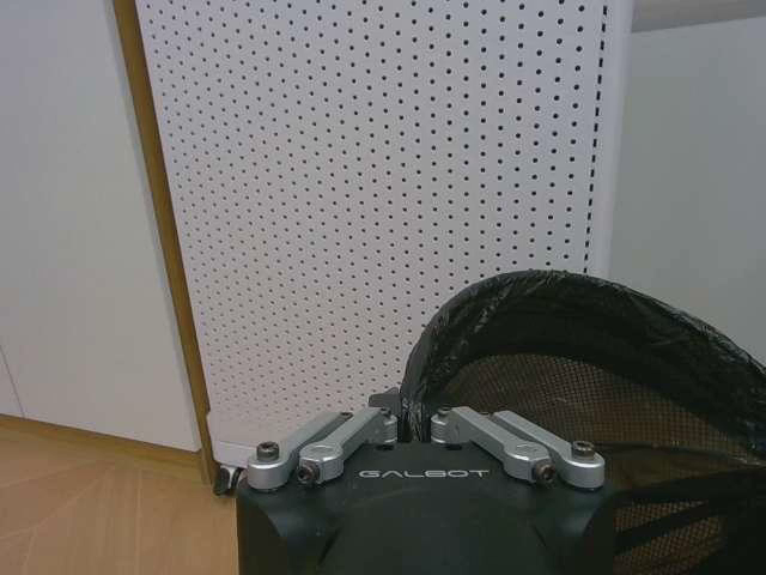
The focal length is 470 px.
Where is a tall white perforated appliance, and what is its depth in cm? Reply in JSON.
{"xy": [376, 156], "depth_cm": 58.6}
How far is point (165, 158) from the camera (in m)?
0.690
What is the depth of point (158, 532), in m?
0.751
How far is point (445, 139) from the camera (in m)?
0.551
